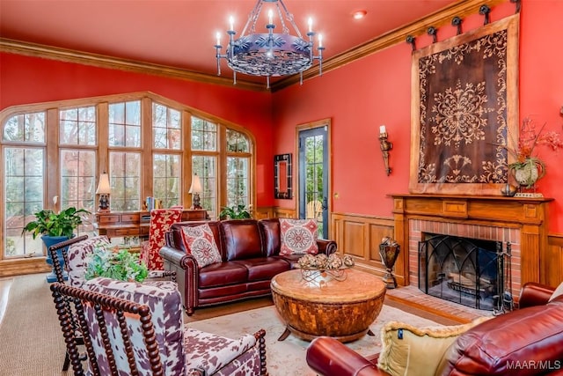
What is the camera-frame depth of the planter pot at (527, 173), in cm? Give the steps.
Opposite edges: (509, 169), (545, 169)
Physical size across the view ≈ 34.9 cm
Apparent size = 545 − 509 = 36 px
Focal length ≈ 370 px
Distance = focal length × physical size ÷ apparent size = 370 × 34.9 ÷ 36 = 358.7 cm
